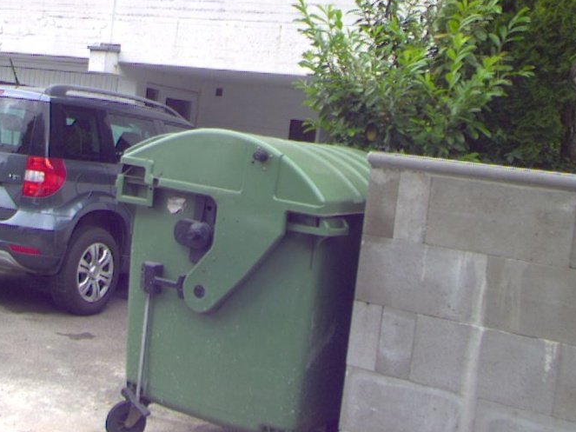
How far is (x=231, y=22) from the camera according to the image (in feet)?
31.5

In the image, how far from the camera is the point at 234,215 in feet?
11.5

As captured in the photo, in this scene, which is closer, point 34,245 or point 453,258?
point 453,258

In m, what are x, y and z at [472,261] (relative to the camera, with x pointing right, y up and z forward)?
(0.65, -0.15, 3.27)

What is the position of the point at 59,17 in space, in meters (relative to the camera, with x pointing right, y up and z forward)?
(-2.90, 2.42, 10.50)

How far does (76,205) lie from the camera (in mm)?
6189

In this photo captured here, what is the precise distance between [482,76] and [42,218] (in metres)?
3.09

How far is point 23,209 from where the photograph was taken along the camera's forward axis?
19.6 feet

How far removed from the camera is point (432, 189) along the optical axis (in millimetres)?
3326

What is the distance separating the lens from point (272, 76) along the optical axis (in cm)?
948

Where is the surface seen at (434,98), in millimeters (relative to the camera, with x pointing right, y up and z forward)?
(800, 633, 4946)

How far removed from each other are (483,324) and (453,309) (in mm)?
117

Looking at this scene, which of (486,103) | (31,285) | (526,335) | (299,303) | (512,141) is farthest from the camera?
(31,285)

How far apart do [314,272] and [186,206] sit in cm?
64

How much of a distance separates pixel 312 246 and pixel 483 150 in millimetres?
2391

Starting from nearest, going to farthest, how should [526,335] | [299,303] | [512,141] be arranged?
[526,335] → [299,303] → [512,141]

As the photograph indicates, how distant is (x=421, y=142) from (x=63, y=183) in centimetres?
265

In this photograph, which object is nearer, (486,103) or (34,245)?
(486,103)

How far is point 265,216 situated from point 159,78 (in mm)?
7995

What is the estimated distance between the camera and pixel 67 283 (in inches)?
241

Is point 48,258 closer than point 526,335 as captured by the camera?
No

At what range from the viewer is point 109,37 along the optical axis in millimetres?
10231

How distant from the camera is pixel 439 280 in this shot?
3312 millimetres
